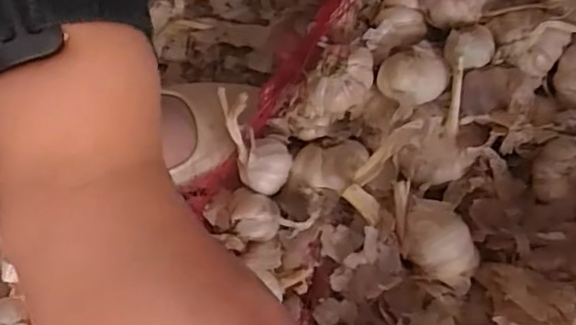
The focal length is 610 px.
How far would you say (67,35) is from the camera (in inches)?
6.70

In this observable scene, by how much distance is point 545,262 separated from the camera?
0.333 metres

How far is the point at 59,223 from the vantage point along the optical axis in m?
0.160

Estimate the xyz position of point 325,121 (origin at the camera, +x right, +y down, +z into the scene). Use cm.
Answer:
(2.5, -2.8, 41.3)

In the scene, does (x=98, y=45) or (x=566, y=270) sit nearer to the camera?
(x=98, y=45)

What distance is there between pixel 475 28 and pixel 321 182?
14.1 cm

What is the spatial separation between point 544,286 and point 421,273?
2.67 inches

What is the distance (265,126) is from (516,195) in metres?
0.172

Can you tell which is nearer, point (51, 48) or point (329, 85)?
point (51, 48)

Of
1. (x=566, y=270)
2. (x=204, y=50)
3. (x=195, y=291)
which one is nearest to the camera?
(x=195, y=291)

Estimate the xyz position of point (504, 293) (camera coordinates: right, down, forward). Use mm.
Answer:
(119, 72, 335)

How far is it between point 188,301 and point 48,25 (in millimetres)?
85

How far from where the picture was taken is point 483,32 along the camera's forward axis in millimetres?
383

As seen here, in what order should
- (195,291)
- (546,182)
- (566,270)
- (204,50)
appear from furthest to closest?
1. (204,50)
2. (546,182)
3. (566,270)
4. (195,291)

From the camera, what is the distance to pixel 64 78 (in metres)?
0.167

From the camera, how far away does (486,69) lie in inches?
14.79

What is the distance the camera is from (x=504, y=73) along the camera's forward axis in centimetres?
37.1

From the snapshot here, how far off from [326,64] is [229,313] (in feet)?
0.839

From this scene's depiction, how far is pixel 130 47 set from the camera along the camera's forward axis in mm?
184

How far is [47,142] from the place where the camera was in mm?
163

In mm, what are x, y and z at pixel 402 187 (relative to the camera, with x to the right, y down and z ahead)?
(69, 15, 368)

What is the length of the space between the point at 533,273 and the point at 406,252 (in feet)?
0.243
